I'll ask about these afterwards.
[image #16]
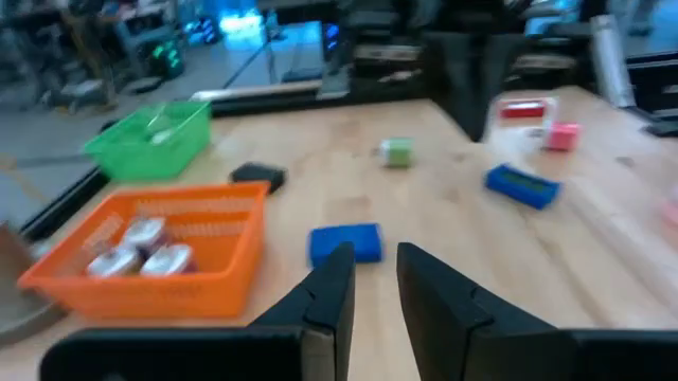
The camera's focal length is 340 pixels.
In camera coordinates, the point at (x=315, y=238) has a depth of 294 mm.
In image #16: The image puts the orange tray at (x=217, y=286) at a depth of 225 mm.
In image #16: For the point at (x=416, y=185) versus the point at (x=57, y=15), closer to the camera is the point at (x=416, y=185).
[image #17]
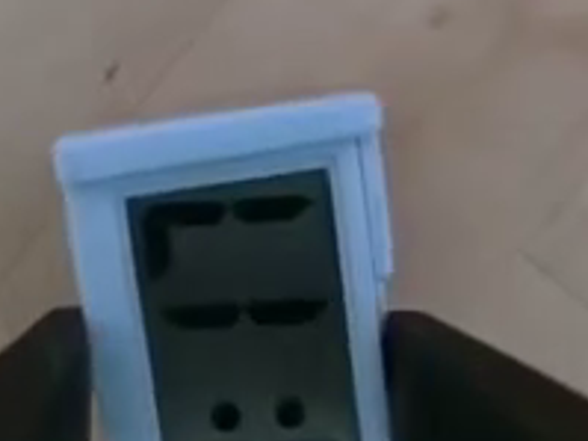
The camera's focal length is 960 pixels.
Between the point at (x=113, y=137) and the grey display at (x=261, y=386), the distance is 32 mm.
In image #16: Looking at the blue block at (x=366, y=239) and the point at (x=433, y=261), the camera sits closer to the point at (x=433, y=261).
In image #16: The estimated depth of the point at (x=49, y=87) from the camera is 3620 mm.
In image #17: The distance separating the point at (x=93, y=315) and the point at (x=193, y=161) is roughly 20 mm.
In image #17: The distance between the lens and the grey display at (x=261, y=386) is 107 mm.
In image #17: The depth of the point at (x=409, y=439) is 101 mm.
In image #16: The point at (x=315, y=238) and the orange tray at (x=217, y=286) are 94 mm apart.
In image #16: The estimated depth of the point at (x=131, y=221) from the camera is 300 mm.
